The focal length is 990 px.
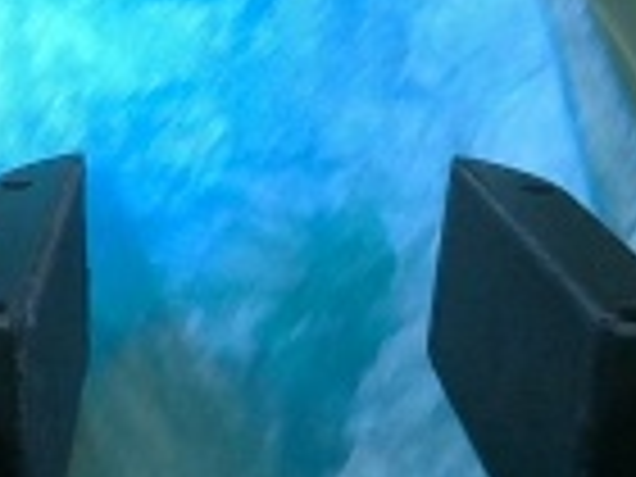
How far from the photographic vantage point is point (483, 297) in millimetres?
94

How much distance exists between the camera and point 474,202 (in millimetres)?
96

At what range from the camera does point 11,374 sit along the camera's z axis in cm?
7.1

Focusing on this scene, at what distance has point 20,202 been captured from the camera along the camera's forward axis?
0.303 ft

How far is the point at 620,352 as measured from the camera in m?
0.075
